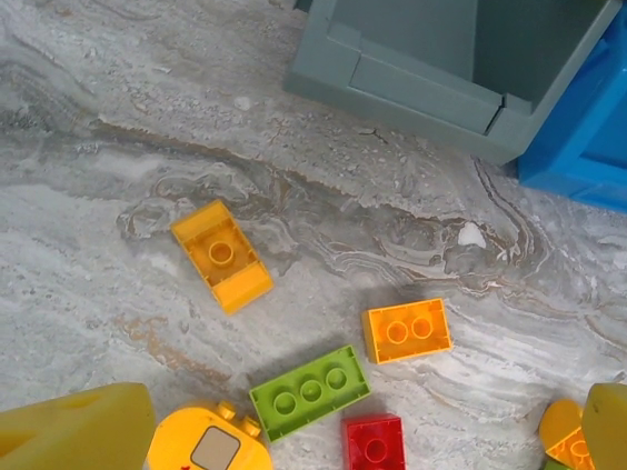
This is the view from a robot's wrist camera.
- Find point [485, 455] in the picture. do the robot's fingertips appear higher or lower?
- higher
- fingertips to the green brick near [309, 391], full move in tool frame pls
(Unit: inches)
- left by 1.3 inches, down by 4.4 inches, forward by 4.7 inches
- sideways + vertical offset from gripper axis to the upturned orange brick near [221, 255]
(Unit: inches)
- left by 3.2 inches, down by 1.6 inches
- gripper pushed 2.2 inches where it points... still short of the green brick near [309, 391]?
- yes
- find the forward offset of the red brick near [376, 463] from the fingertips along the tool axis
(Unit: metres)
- about 0.099 metres
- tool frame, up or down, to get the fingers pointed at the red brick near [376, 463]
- down
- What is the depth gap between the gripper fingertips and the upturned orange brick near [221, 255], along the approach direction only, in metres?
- about 0.149 metres
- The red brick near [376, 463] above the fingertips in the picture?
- no
